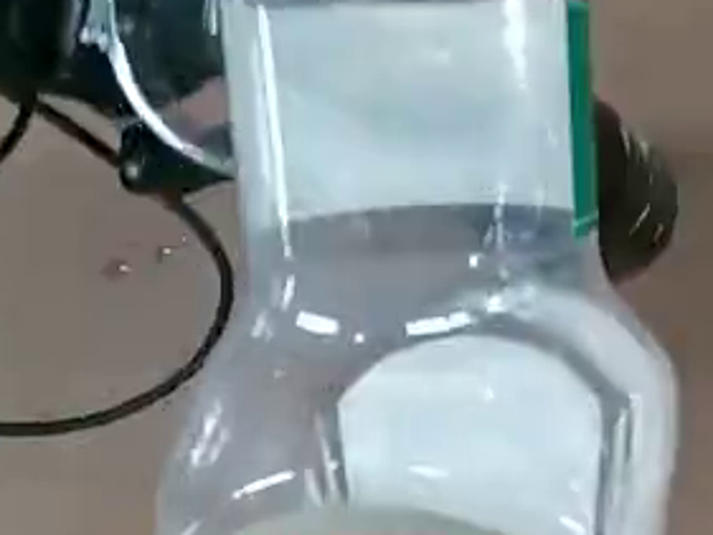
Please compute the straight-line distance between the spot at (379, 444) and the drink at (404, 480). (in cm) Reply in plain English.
The Euclidean distance from the spot at (379, 444) to the drink at (404, 480) measures 0.4 centimeters.
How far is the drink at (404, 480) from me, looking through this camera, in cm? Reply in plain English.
The distance between the camera and the drink at (404, 480) comes out to 9.6 centimeters.
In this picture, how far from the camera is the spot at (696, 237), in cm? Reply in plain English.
The spot at (696, 237) sits 57.7 centimeters from the camera.
